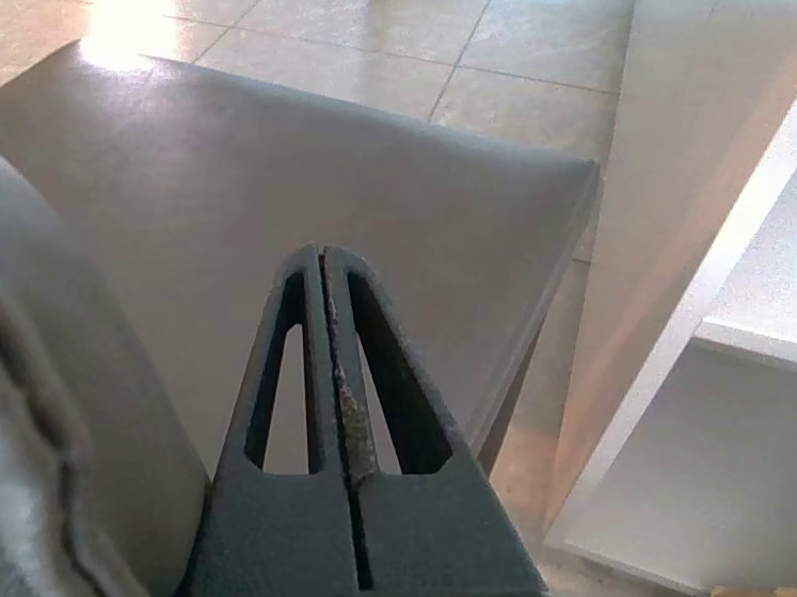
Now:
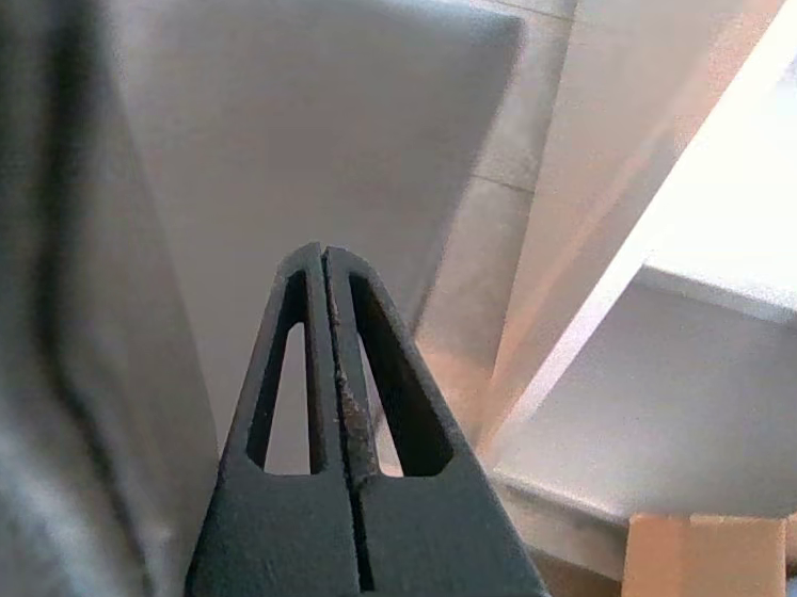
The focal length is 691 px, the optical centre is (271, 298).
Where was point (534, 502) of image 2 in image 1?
[608, 575]
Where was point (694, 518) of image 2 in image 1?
[779, 592]
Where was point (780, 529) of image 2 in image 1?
out of view
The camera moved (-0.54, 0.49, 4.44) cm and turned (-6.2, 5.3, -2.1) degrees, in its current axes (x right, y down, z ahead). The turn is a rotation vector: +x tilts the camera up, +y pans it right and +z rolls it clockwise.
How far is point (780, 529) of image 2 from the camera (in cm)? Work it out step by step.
Same point in image 1: out of view, so can't triangulate
Estimated depth ~ 60.4 cm
